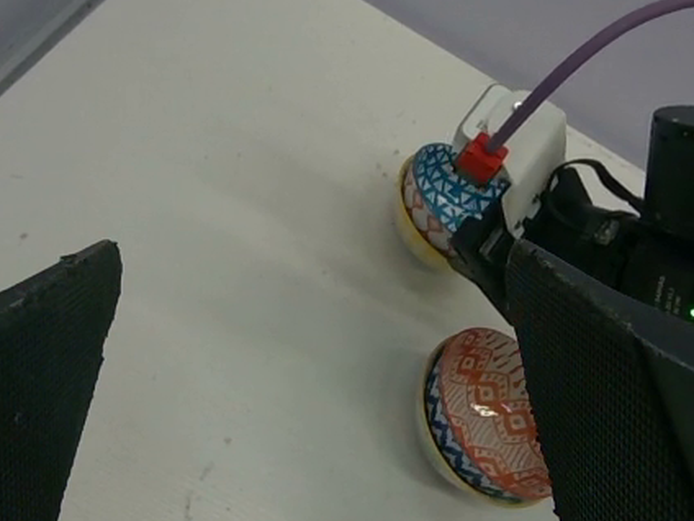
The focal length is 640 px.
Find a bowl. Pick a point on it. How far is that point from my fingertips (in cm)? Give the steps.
Where the fingertips would meet: pixel (305, 289), depth ≈ 14.8 cm
Bowl: pixel (478, 433), depth ≈ 39.8 cm
Ahead = object depth - fingertip depth = 39.8 - 14.8 = 25.0 cm
Right of the fingertips ≈ 9.4 cm
Down from the fingertips ≈ 13.2 cm
Straight-line distance = √(ahead² + right² + down²) = √(25.0² + 9.4² + 13.2²) = 29.8 cm
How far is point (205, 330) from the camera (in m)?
0.444
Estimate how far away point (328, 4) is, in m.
0.726
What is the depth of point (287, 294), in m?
0.488
